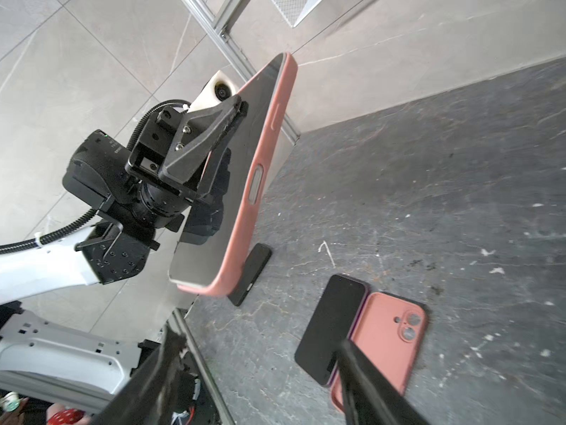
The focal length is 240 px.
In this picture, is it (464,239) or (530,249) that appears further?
(464,239)

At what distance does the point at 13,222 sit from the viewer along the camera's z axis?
0.498 m

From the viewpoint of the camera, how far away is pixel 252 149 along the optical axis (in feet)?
0.420

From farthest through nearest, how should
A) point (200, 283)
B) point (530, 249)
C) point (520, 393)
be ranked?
point (530, 249), point (520, 393), point (200, 283)

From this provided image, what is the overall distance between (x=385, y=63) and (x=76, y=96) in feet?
2.488

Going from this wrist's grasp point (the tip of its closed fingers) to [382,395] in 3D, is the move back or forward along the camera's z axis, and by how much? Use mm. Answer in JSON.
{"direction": "back", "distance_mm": 26}

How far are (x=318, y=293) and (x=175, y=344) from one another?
372 mm

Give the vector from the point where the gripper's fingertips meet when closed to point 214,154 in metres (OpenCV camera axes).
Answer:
(-0.043, -0.092, 0.085)

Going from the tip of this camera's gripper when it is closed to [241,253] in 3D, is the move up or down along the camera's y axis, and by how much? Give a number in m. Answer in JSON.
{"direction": "up", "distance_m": 0.034}

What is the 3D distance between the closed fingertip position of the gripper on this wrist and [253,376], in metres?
0.387

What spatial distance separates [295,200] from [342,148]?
0.182 meters

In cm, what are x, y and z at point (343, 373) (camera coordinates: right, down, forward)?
(2.2, 5.8, 9.3)

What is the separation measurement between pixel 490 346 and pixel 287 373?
0.259 meters

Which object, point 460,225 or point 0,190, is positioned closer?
point 460,225

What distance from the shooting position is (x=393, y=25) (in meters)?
0.509

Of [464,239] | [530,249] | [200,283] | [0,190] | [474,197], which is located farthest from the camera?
[0,190]

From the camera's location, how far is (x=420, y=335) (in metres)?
0.302

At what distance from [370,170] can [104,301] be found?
767 millimetres

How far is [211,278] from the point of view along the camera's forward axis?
0.104 m

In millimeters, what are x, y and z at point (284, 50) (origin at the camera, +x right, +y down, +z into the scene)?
(-1, -436, 687)

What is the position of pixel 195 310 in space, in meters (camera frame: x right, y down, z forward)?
(-0.253, 0.261, 0.657)

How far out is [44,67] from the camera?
1.677 ft

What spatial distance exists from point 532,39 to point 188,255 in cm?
61.6

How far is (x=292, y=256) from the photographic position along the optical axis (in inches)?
20.82

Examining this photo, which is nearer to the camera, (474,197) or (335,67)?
(474,197)

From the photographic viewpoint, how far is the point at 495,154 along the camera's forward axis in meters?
0.383

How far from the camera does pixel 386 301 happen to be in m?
0.349
